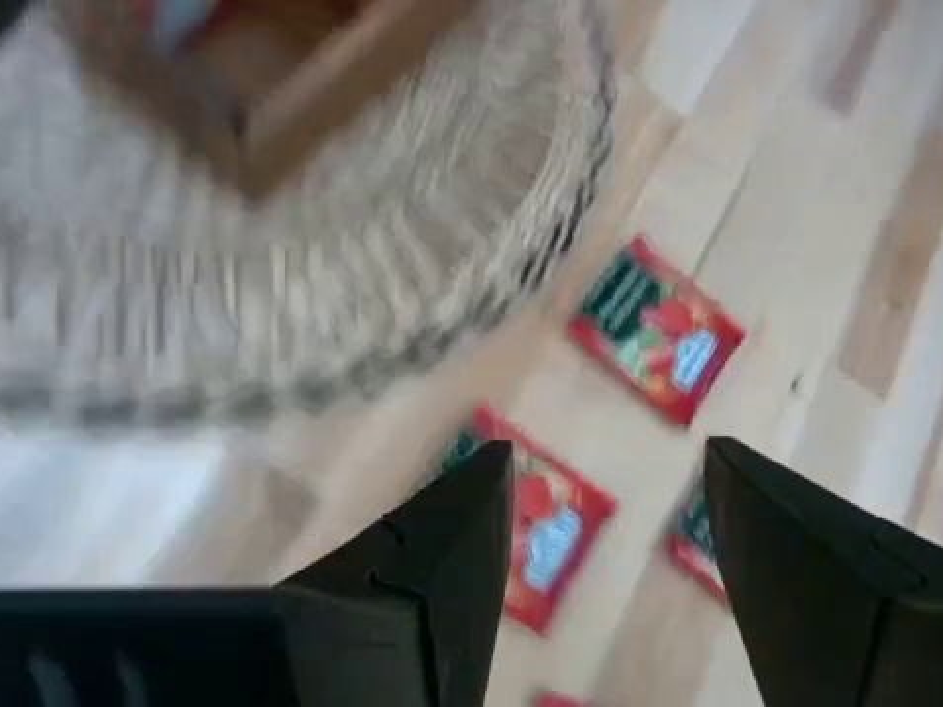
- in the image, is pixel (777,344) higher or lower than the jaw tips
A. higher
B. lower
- A
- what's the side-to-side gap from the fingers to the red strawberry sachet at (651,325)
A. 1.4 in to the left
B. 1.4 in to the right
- B
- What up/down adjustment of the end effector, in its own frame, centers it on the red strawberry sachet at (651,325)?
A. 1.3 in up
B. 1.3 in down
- B
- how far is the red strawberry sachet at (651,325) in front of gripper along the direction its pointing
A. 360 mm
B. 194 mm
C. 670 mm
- B
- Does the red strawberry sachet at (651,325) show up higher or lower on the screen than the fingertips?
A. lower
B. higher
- B
